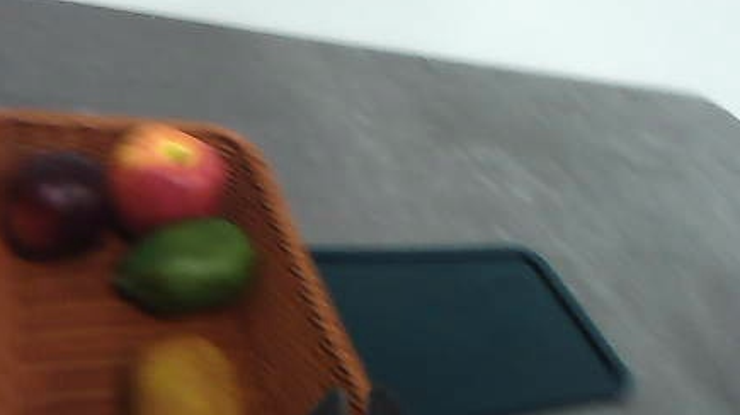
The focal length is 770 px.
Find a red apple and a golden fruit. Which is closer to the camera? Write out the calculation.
Red apple: pixel (167, 174), depth ≈ 46.7 cm
Golden fruit: pixel (187, 403), depth ≈ 36.9 cm
Depths: 36.9 < 46.7
Answer: golden fruit
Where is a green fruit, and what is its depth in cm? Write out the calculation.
Position in the image: (189, 262)
Opposite edges: (115, 281), (255, 253)
Span in pixels = √((255 − 115)² + (281 − 253)²) = 143 px
Actual span ≈ 8.2 cm
Distance from the camera = focal length × actual span ÷ span in pixels = 770 × 8.2 ÷ 143 = 44.2 cm
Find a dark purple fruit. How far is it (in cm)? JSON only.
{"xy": [53, 204], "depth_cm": 43.8}
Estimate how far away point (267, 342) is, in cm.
45.7
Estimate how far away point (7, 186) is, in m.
0.449
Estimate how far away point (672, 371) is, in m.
0.622
